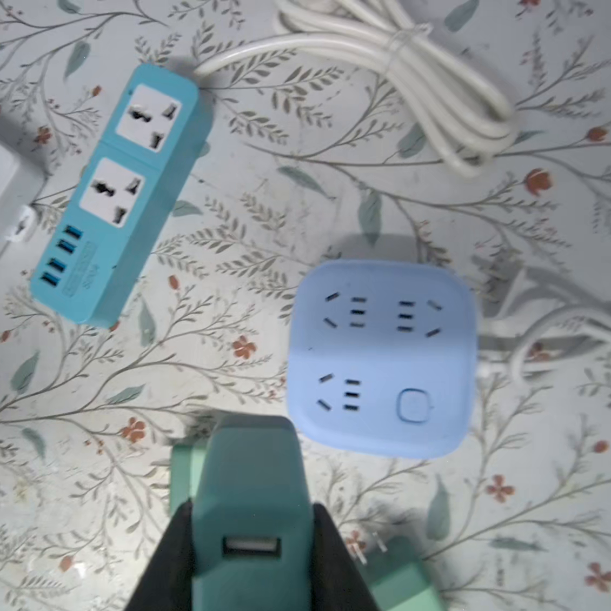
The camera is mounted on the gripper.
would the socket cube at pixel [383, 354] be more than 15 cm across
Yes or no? no
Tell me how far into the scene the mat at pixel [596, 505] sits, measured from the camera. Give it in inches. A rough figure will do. 8 in
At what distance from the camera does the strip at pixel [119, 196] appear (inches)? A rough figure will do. 9 in
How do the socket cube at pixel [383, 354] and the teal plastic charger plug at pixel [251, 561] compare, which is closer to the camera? the teal plastic charger plug
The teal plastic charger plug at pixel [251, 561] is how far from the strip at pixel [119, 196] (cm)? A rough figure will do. 21 cm
